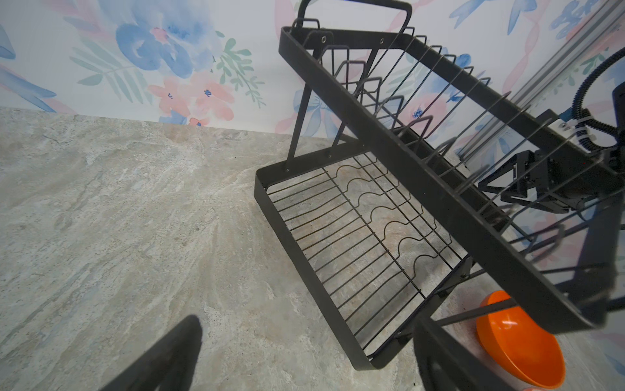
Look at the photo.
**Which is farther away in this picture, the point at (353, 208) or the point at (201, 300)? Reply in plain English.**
Between the point at (353, 208) and the point at (201, 300), the object deeper in the scene is the point at (353, 208).

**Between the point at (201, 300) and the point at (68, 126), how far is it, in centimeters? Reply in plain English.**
The distance from the point at (68, 126) to the point at (201, 300) is 36.4 cm.

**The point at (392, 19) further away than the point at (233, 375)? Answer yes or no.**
yes

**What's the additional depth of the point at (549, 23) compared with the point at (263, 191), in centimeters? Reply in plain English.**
Relative to the point at (263, 191), the point at (549, 23) is further back by 10.0 cm.

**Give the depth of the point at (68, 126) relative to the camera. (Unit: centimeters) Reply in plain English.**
The picture puts the point at (68, 126) at a depth of 36.5 cm.

